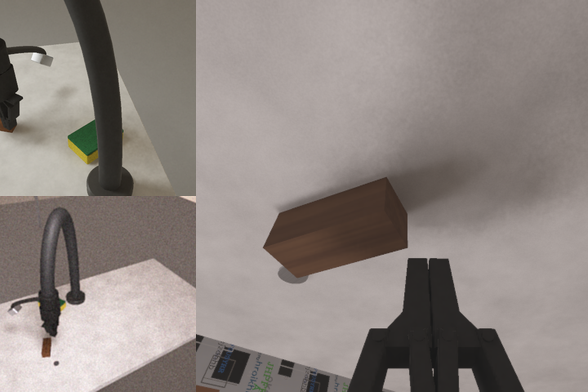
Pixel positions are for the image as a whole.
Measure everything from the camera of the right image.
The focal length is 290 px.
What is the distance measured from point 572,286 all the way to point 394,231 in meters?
0.161

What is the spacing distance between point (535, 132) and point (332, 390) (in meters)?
0.683

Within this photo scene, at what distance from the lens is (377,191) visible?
14.4cm

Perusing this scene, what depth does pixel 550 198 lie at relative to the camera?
157 mm

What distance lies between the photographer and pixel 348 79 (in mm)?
120

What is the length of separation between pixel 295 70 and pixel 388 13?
0.043 metres

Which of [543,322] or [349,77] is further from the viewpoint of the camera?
[543,322]

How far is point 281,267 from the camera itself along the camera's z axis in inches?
7.90

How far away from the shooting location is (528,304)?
0.752ft

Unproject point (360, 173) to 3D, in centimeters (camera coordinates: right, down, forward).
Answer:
(-1.6, -1.2, 15.0)

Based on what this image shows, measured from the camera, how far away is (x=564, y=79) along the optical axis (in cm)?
11.6

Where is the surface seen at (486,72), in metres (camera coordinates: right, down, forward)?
(0.038, -0.050, 0.115)

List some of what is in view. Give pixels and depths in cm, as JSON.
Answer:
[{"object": "block", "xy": [340, 229], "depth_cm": 14.1}, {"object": "coin", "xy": [289, 277], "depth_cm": 20.7}]

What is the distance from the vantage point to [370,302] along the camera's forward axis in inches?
9.07

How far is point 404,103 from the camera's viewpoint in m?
0.125

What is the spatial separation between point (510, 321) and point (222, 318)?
242mm
